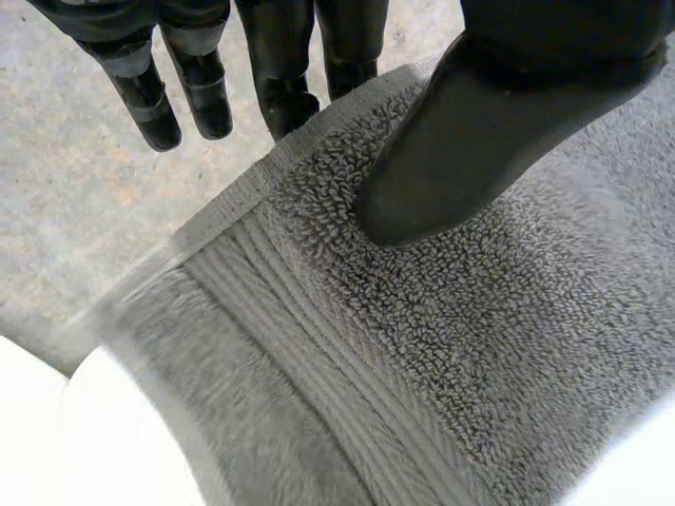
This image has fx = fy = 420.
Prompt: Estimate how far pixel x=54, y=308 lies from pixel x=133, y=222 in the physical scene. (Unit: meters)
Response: 0.171 meters

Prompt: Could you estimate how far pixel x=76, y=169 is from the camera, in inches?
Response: 22.5 inches

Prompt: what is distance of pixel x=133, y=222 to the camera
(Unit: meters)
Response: 0.623 meters

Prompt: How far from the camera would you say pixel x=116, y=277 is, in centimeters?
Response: 63.5 centimeters

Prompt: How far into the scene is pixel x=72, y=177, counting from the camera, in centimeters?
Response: 57.3 centimeters

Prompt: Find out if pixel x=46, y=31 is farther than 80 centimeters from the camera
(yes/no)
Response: no

